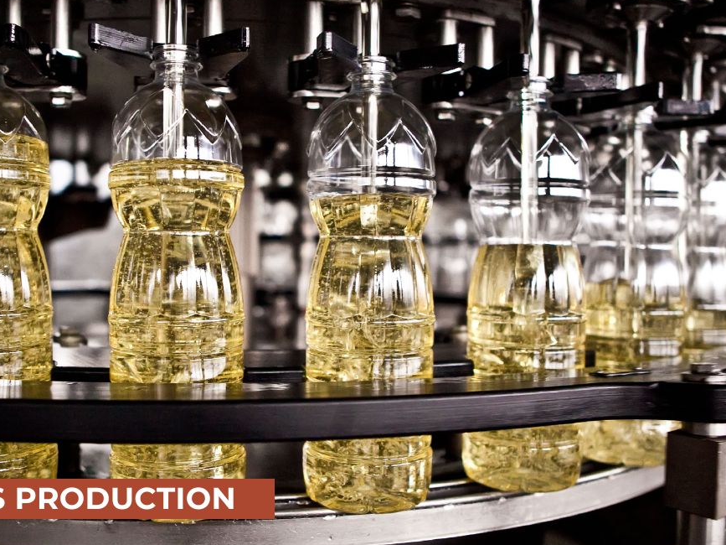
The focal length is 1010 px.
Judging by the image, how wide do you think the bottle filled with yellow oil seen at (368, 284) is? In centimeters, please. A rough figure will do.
About 7 cm.
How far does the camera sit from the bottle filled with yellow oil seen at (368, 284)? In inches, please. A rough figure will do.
23 in, roughly.
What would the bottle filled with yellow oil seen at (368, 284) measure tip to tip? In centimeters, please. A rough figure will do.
I make the bottle filled with yellow oil seen at (368, 284) about 27 cm.
